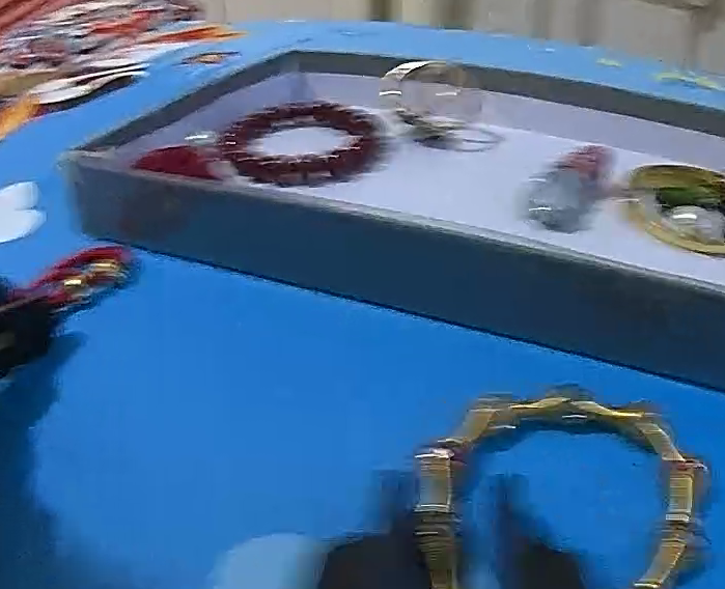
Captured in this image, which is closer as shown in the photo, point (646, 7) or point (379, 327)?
point (379, 327)

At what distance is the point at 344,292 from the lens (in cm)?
19.3

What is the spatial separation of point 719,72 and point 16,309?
0.993 m

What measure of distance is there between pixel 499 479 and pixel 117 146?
200 millimetres

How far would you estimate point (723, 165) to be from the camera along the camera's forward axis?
26.9cm

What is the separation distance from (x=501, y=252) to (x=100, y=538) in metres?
0.118

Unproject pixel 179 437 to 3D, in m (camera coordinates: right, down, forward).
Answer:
(-0.046, 0.034, 0.151)

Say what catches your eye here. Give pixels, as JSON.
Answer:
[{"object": "gold link bracelet", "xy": [555, 517]}]

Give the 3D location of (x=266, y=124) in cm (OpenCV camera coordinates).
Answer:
(-5.0, -8.5, 31.2)

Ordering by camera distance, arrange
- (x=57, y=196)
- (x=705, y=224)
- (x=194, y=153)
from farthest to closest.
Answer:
(x=57, y=196), (x=194, y=153), (x=705, y=224)

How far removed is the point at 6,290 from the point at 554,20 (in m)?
0.953

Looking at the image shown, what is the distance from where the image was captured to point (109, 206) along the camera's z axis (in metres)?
0.221

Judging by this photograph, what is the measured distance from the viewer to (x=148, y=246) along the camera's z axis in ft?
0.735

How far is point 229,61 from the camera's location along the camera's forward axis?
45.4 cm

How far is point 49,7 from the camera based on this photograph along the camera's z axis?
1.128m

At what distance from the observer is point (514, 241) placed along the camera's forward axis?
157 mm

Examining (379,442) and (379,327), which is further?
(379,327)

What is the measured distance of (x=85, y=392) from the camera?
166 millimetres
